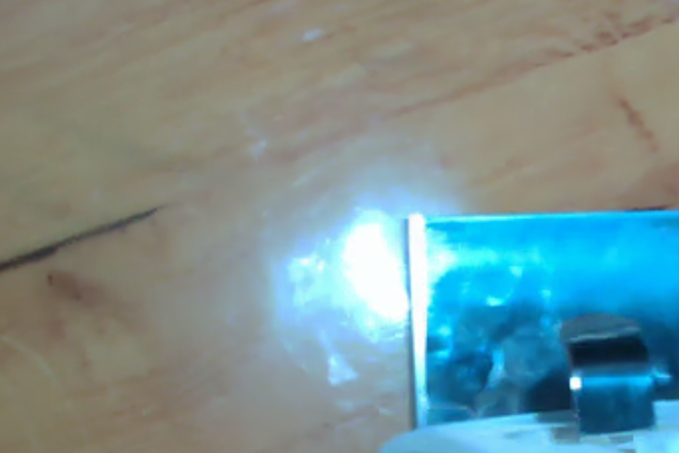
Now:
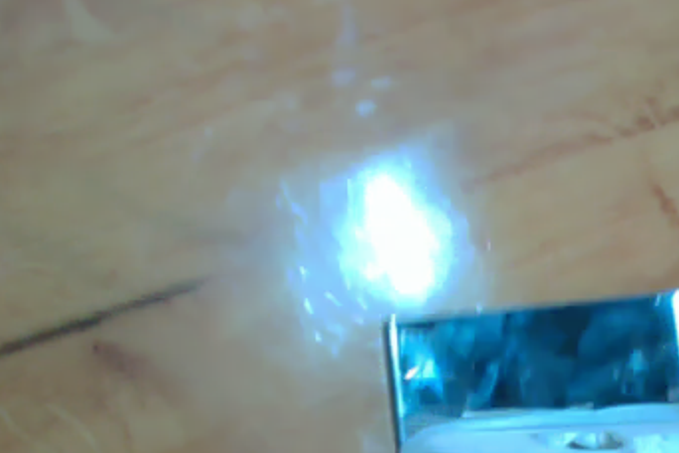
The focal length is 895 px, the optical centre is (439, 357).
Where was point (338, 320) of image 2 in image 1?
[300, 243]
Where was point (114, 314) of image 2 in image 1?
[69, 244]
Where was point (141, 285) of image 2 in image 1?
[97, 213]
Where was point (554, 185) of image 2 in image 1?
[517, 101]
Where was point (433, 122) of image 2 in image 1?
[391, 41]
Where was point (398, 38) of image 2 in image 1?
out of view
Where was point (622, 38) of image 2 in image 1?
out of view
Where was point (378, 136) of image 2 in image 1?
[335, 57]
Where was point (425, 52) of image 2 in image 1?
out of view
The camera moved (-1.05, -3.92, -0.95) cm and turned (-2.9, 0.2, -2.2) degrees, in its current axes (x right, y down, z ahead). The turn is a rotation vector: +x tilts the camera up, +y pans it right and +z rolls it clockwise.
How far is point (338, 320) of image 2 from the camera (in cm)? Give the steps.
Same point in image 1: (300, 243)
Lens distortion: small
Without the rotation = (300, 243) rotated by (2.9, -0.2, 2.2) degrees = (301, 191)
Shift in y = 191 - 320 = -129 px
Pixels from centre = 191 - 357 = -166 px
Depth = (focal length * move down - pixels from centre * move ahead) / shift = (895 * (-3.92) - (-166) * (-0.95)) / (-129) = (-3508.4 - 157.7) / (-129) = -3666.1 / (-129) = 28.4 cm
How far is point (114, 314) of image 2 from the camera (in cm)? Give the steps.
Same point in image 1: (69, 244)
Lens distortion: small
Without the rotation = (69, 244) rotated by (2.9, -0.2, 2.2) degrees = (68, 183)
Shift in y = 183 - 314 = -131 px
Pixels from centre = 183 - 357 = -174 px
Depth = (focal length * move down - pixels from centre * move ahead) / shift = (895 * (-3.92) - (-174) * (-0.95)) / (-131) = (-3508.4 - 165.3) / (-131) = -3673.7 / (-131) = 28.0 cm
